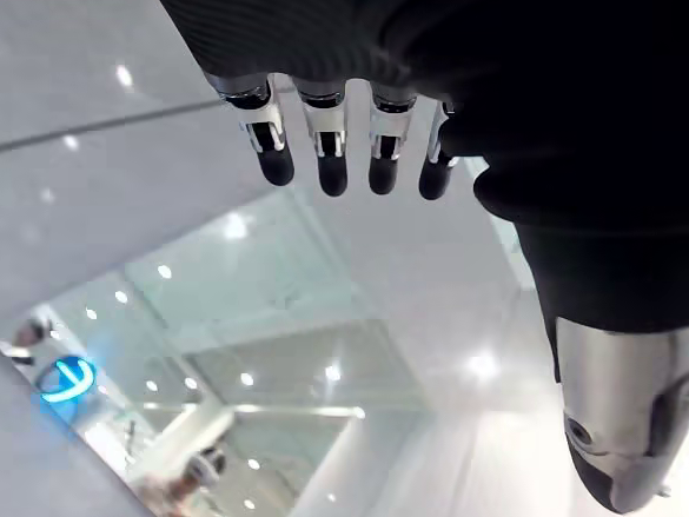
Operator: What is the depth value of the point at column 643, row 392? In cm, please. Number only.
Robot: 6.2
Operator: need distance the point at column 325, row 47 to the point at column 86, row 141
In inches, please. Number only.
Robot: 27.6
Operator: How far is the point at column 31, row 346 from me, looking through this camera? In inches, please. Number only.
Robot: 17.6
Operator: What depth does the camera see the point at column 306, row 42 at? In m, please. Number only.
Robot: 0.070
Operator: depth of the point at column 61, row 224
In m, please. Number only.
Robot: 0.529
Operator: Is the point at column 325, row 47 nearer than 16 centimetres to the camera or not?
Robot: Yes
